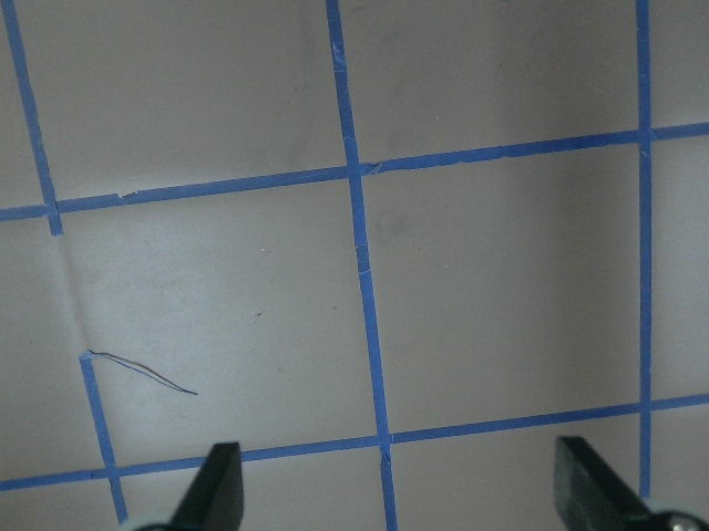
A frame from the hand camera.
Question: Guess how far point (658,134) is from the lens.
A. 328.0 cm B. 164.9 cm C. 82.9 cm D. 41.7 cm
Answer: D. 41.7 cm

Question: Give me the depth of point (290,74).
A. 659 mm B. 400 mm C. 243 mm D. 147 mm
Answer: B. 400 mm

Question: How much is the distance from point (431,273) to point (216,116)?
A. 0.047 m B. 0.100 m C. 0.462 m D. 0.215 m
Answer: D. 0.215 m

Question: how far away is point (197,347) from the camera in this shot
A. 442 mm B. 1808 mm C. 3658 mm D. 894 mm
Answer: A. 442 mm

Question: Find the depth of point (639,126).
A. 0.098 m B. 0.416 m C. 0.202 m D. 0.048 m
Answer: B. 0.416 m

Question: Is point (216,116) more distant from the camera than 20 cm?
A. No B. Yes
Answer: B. Yes

